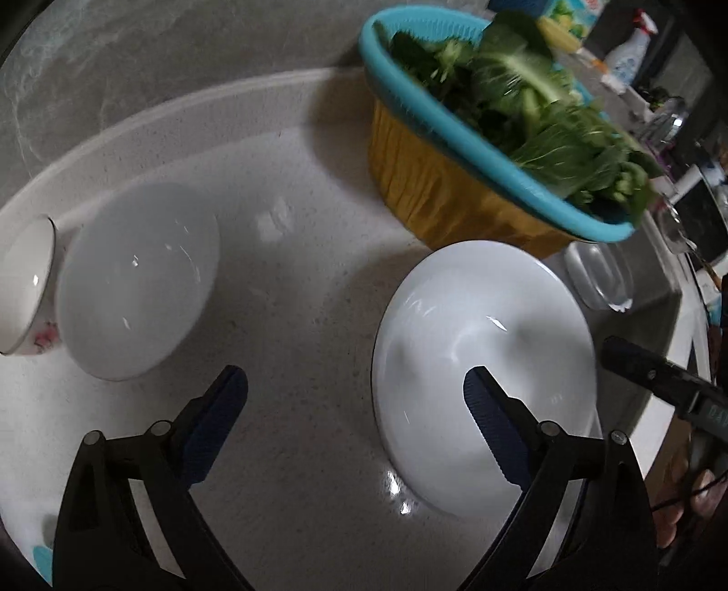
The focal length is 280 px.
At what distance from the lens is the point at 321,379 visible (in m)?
0.191

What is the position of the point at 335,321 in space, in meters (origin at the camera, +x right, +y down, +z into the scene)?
(-0.012, 0.022, 0.208)

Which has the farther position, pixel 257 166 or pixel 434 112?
pixel 257 166

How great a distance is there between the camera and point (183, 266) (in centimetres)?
19.0

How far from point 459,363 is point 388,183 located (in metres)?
0.163

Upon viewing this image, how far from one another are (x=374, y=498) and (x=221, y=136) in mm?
378

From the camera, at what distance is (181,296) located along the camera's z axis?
0.183 m

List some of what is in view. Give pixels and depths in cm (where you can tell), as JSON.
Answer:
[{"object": "speckled counter", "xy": [290, 319], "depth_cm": 20.3}, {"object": "small flowered bowl", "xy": [26, 292]}, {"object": "white plate", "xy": [136, 282], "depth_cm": 17.7}, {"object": "large white bowl", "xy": [483, 363]}]

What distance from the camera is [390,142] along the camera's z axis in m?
0.199

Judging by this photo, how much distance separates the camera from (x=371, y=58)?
140 mm

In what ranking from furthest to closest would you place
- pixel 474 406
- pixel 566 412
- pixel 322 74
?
pixel 322 74 > pixel 566 412 > pixel 474 406

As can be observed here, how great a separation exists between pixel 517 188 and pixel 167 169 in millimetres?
329

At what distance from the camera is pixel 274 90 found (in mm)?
232

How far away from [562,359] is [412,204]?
18.4 cm

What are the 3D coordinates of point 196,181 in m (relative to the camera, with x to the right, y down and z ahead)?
(-0.158, -0.114, 0.235)

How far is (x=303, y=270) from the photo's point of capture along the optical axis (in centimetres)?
21.8

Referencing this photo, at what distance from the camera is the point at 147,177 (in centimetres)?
23.0

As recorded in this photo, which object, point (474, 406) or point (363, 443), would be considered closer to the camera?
point (474, 406)
